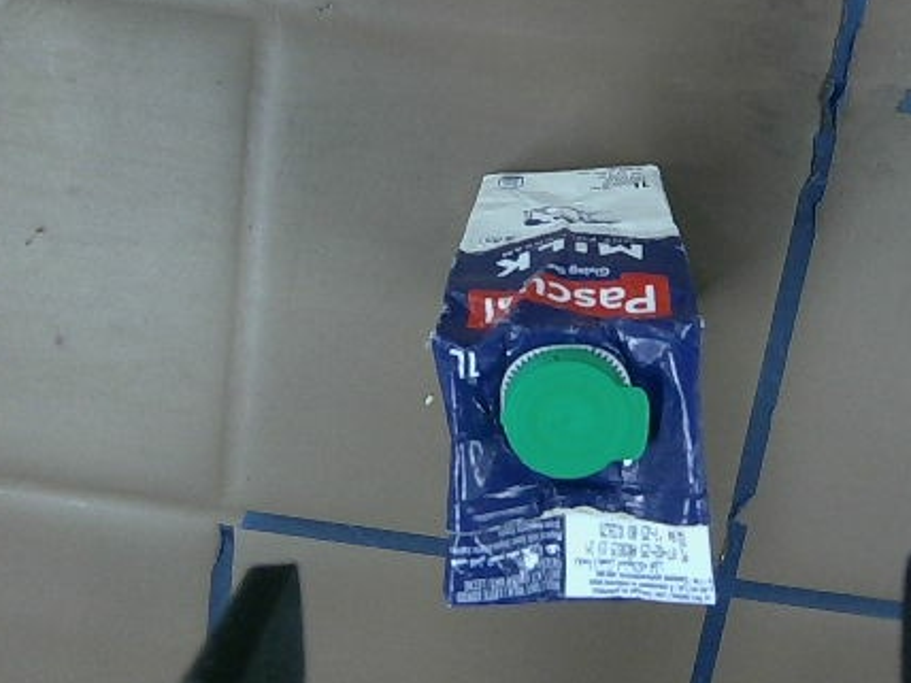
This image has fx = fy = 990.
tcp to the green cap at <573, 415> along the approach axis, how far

about 3 in

